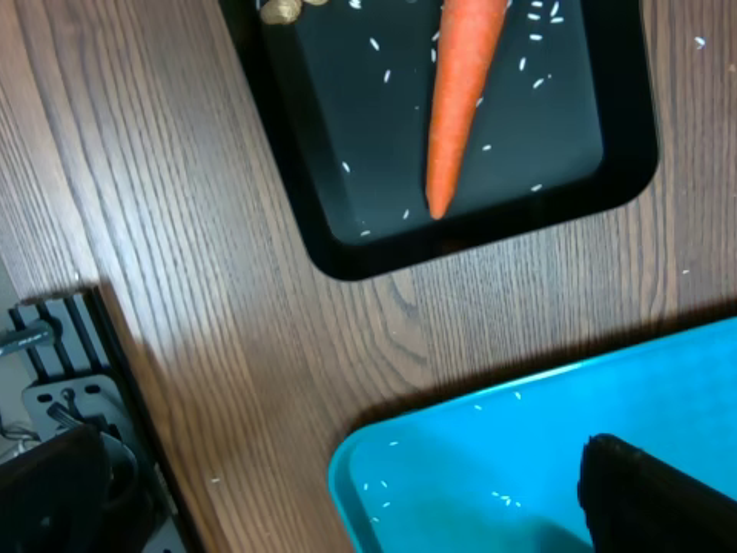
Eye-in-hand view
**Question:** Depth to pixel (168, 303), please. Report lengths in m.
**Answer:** 0.326 m.

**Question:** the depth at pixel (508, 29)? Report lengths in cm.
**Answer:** 26.9 cm.

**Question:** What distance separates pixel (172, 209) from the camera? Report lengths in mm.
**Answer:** 306 mm.

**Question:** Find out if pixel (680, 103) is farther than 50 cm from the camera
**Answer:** Nope.

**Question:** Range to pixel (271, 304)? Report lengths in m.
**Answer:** 0.325 m.

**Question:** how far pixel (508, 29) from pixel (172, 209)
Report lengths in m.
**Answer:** 0.220 m.

